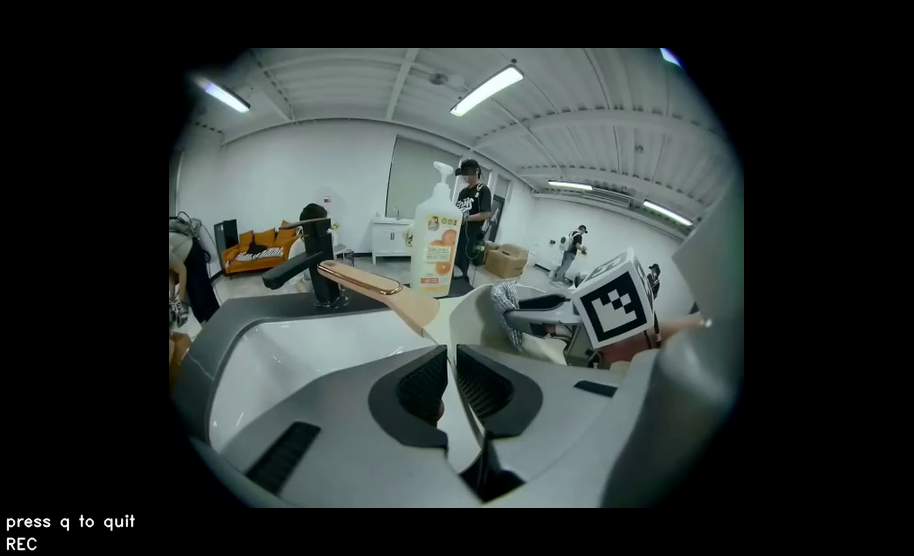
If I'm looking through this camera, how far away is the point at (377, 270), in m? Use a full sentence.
Along the camera's viewing axis, the point at (377, 270) is 2.06 m out.
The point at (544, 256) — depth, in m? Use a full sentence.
From the lens, the point at (544, 256) is about 4.06 m away.
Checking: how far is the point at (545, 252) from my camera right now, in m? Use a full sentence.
The point at (545, 252) has a depth from the camera of 4.00 m.
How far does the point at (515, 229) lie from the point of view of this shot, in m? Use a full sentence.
The point at (515, 229) lies at roughly 4.17 m from the camera.
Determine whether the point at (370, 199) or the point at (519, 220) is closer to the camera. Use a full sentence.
Looking at the point at (370, 199) and the point at (519, 220), what sits nearer the lens is the point at (370, 199).
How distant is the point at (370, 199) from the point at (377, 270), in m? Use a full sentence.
The segment joining the point at (377, 270) and the point at (370, 199) has a length of 1.36 m.
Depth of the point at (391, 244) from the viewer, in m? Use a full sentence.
The camera is separated from the point at (391, 244) by 2.22 m.
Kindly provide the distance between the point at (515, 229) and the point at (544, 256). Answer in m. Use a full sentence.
The distance from the point at (515, 229) to the point at (544, 256) is 1.37 m.
